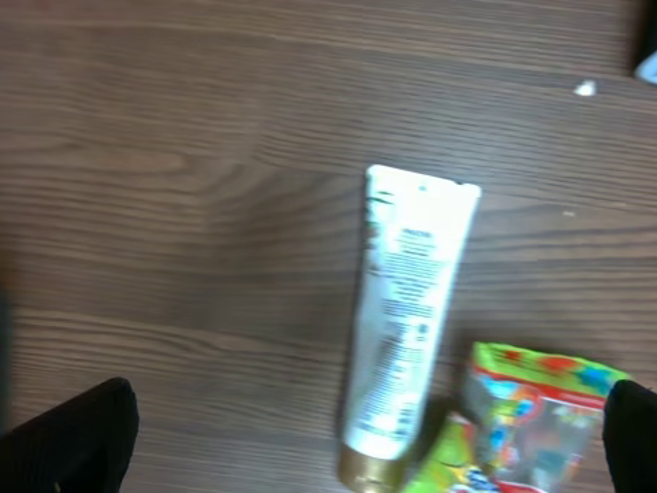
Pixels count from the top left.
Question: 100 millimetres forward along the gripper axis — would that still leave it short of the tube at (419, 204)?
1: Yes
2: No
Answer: 1

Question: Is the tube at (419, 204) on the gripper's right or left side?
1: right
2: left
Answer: 1

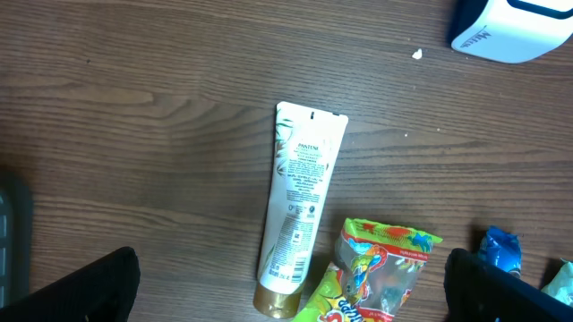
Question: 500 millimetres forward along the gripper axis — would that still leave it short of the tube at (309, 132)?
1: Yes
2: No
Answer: 2

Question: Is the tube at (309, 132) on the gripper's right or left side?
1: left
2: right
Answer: 2

